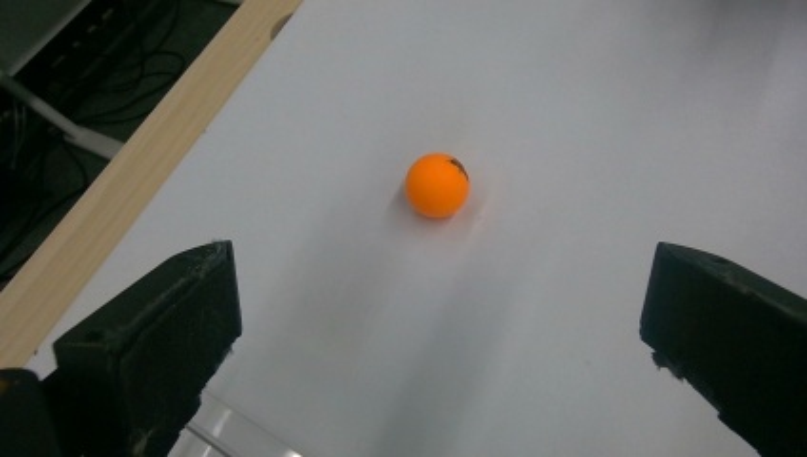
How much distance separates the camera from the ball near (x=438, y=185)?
24.9 cm
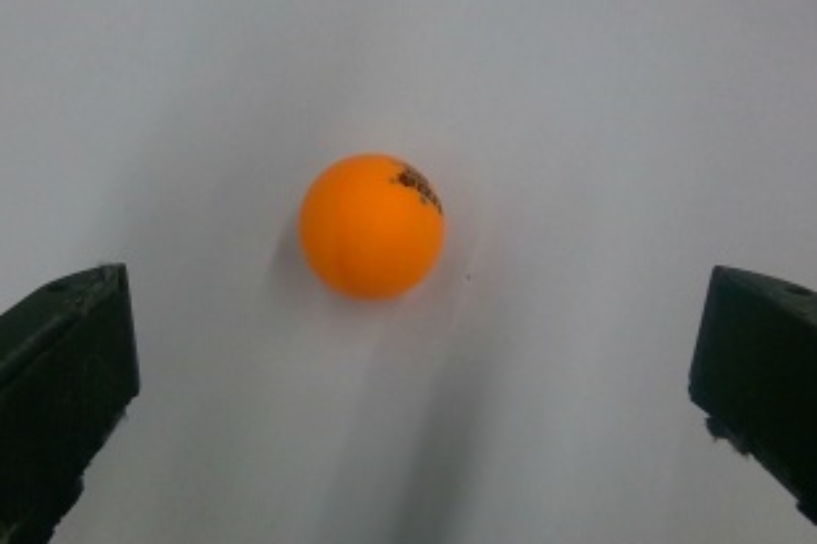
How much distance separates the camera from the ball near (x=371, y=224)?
14.7 cm
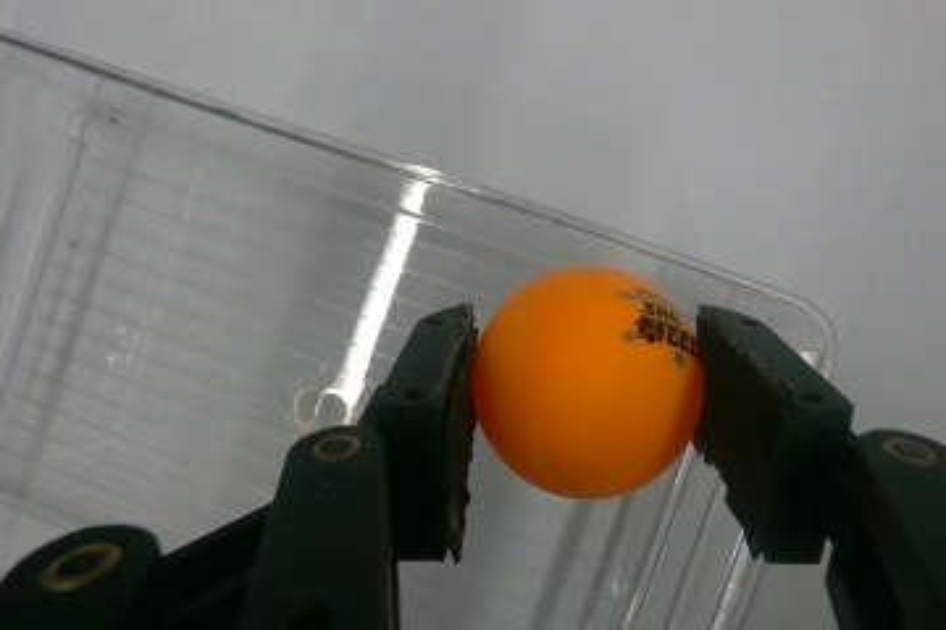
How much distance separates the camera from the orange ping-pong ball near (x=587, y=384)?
7.6 cm
